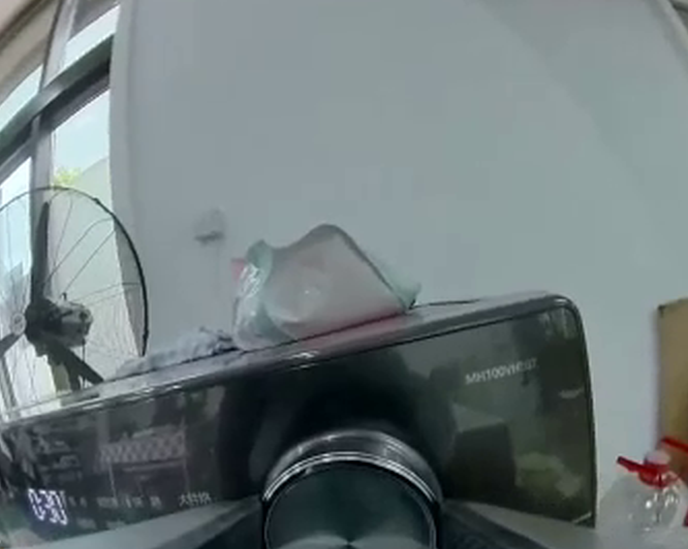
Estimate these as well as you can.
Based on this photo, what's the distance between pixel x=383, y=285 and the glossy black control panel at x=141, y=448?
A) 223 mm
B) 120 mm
A
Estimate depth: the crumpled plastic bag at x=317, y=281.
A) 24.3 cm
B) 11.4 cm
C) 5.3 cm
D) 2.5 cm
A
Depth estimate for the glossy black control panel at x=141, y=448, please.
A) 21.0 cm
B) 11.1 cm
B
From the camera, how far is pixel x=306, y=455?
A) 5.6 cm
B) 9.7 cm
B
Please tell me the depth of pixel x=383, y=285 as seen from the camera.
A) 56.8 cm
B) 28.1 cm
B
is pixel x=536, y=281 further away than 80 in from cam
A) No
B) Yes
A
